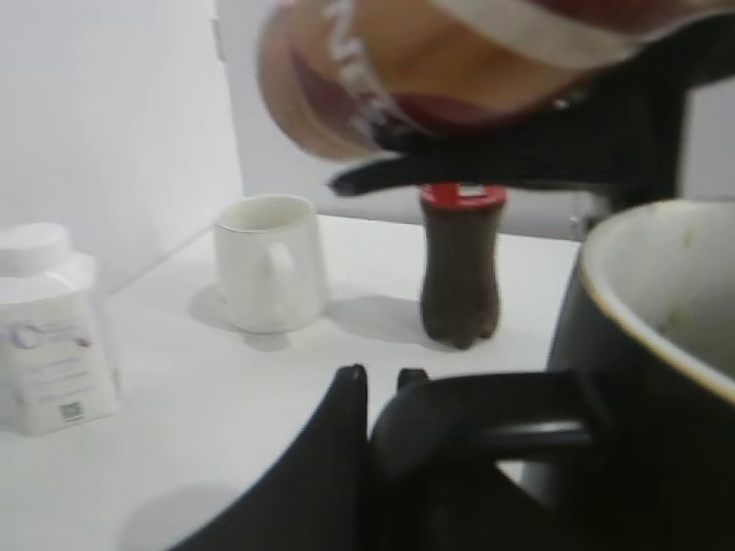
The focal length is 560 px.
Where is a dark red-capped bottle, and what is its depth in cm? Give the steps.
Location: (461, 270)
Opposite edges: (425, 265), (496, 268)
Size in the image = √((496 − 425)² + (268 − 265)²) = 71 px
Actual size ≈ 5.3 cm
Distance = focal length × actual size ÷ size in the image = 560 × 5.3 ÷ 71 = 41.8 cm
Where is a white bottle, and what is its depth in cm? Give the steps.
Location: (46, 334)
Opposite edges: (58, 224), (58, 429)
Size in the image = 429 − 224 = 205 px
Actual size ≈ 13.0 cm
Distance = focal length × actual size ÷ size in the image = 560 × 13.0 ÷ 205 = 35.5 cm
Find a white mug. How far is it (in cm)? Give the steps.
Location: (269, 265)
Opposite edges: (217, 269), (322, 259)
Size in the image = √((322 − 217)² + (269 − 259)²) = 105 px
Actual size ≈ 8.4 cm
Distance = focal length × actual size ÷ size in the image = 560 × 8.4 ÷ 105 = 44.8 cm
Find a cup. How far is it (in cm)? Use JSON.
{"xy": [654, 369], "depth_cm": 6.5}
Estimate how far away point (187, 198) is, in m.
0.622
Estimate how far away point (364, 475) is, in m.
0.083
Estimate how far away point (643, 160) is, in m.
0.142
